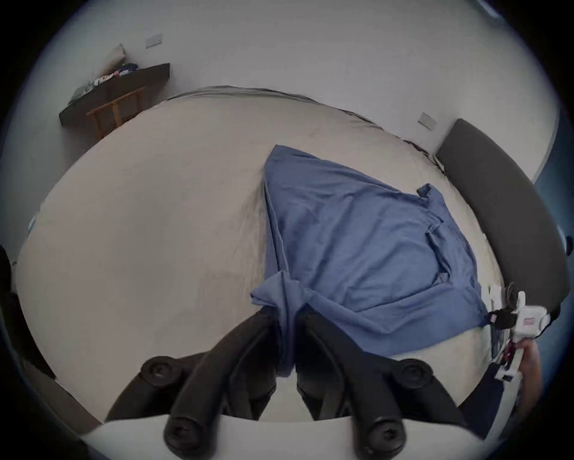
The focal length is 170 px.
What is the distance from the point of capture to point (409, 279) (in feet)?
0.833

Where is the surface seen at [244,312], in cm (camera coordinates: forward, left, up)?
(17.8, 4.9, -9.4)

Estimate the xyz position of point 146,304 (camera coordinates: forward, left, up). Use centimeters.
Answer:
(14.8, 17.2, -9.0)

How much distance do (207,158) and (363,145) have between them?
568 millimetres

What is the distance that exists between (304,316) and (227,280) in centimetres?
13.8

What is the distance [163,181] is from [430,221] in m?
0.663

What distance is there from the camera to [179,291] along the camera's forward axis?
17.0 cm

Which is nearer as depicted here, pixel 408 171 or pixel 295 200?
pixel 295 200

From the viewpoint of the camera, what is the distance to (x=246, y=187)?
0.952ft

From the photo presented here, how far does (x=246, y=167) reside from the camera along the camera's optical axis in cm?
32.3

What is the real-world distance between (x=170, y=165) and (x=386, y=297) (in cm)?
47.6

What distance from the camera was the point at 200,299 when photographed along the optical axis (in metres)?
0.173

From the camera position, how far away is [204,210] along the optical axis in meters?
0.243

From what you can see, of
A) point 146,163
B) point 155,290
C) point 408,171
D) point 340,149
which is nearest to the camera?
point 155,290

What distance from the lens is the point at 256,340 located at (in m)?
0.067

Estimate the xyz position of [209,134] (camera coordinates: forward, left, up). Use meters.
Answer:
(0.384, 0.210, 0.260)

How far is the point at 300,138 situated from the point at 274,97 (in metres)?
0.590

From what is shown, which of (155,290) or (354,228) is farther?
(354,228)

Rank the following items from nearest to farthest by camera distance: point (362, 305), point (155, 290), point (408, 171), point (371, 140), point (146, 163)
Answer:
1. point (155, 290)
2. point (362, 305)
3. point (146, 163)
4. point (408, 171)
5. point (371, 140)

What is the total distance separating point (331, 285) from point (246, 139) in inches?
15.68

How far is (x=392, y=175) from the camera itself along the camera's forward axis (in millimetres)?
481

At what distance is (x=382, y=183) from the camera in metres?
0.412

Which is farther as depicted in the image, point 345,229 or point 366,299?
point 345,229
